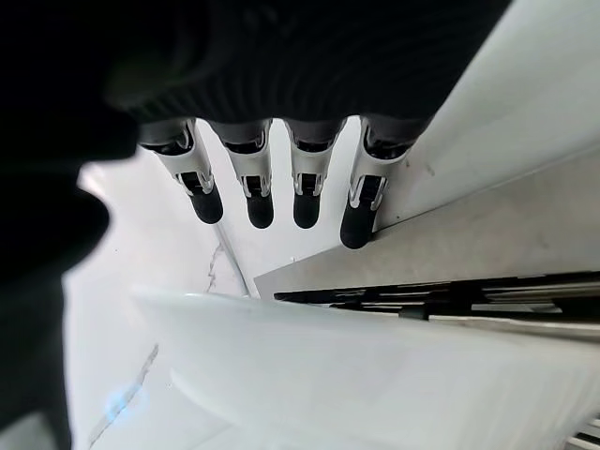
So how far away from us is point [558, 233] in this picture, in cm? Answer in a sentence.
Seen from the camera, point [558, 233] lies at a depth of 9.8 cm.

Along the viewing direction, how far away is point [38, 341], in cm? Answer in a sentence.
Relative to the camera, point [38, 341] sits at a depth of 10.2 cm.

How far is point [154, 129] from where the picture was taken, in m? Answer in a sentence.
Seen from the camera, point [154, 129] lies at a depth of 0.090 m.

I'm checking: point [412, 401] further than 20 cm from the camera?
nope

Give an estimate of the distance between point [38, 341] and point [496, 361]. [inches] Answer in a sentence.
The distance from point [38, 341] to point [496, 361] is 6.0 in.

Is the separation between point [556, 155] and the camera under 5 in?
yep

